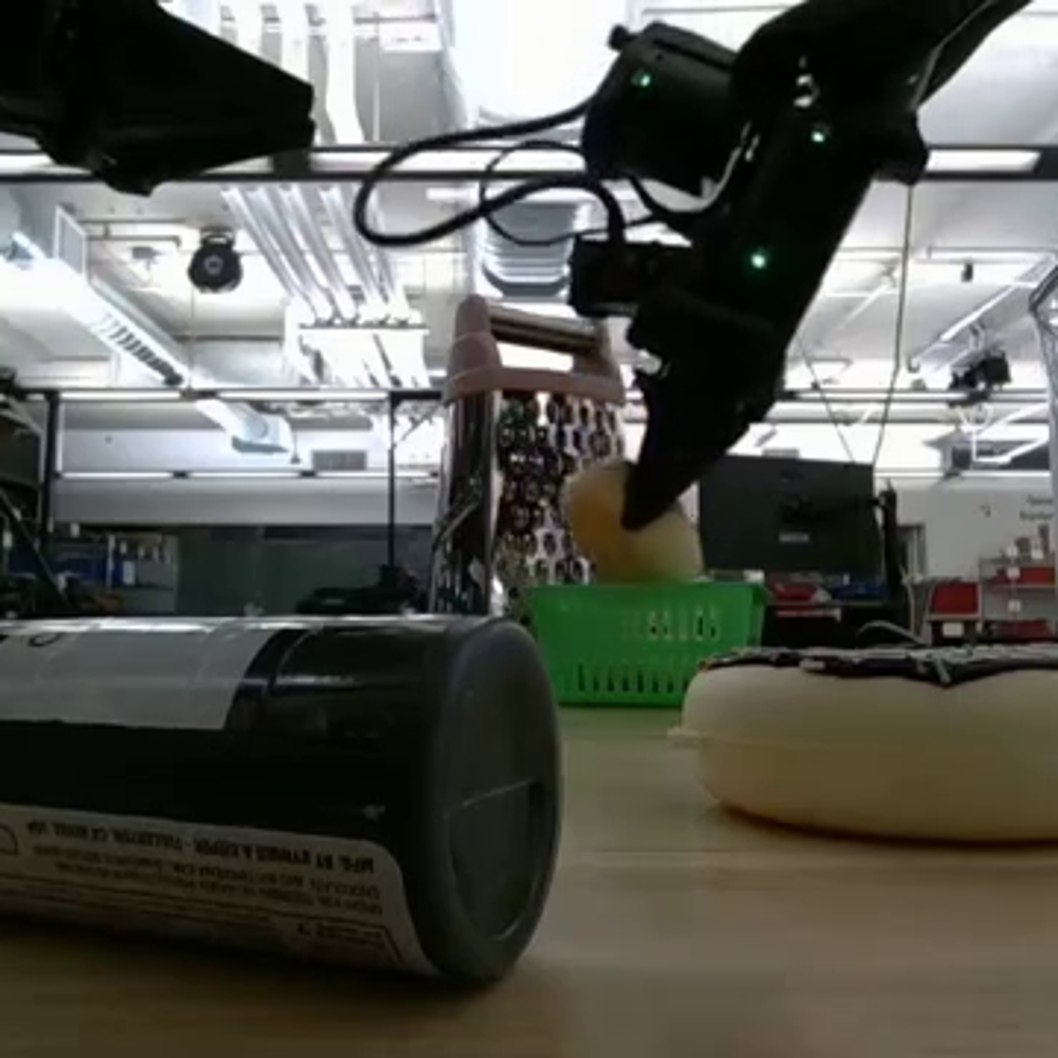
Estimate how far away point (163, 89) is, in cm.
33.3
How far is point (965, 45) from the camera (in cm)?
44.4
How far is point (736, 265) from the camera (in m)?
0.432
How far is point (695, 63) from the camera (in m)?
0.443
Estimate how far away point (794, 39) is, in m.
0.419
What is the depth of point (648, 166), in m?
0.459
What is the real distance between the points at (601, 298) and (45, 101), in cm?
24.5
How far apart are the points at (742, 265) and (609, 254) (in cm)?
6.0
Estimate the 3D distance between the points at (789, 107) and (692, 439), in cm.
15.3
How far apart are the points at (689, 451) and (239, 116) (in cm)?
23.9
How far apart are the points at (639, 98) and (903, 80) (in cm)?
11.8
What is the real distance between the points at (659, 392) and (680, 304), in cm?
7.5
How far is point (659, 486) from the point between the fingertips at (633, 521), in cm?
2.5
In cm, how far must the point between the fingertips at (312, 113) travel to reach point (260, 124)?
3.4
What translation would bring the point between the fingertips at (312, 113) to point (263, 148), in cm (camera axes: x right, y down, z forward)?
-2.5, 0.5, 2.2
